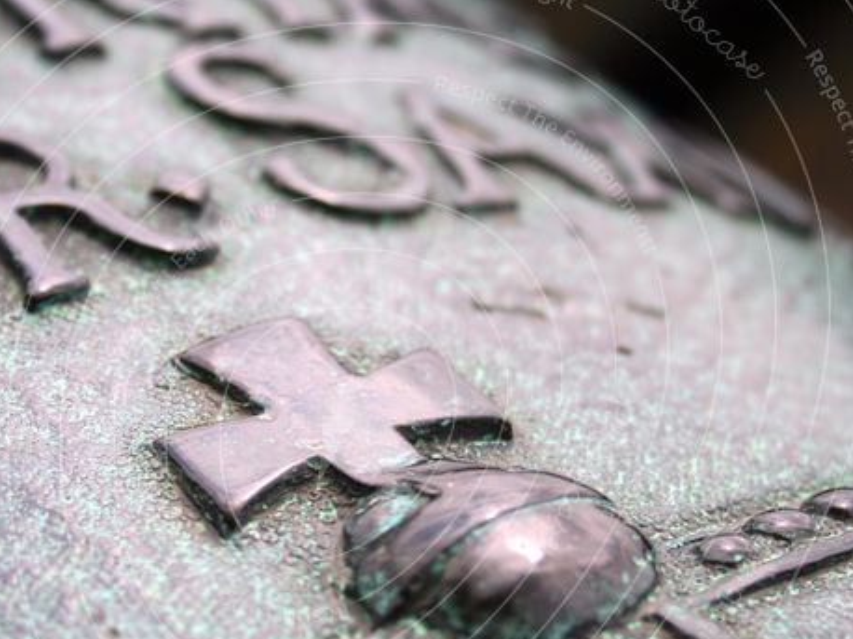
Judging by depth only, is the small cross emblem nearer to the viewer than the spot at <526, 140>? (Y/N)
Y
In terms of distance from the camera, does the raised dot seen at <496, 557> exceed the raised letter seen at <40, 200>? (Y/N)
N
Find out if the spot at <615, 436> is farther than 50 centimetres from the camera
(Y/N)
N
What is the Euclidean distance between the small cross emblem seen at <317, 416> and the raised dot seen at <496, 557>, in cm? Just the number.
3.2
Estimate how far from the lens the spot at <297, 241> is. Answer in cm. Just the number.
26.7
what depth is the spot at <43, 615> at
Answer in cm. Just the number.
21.2
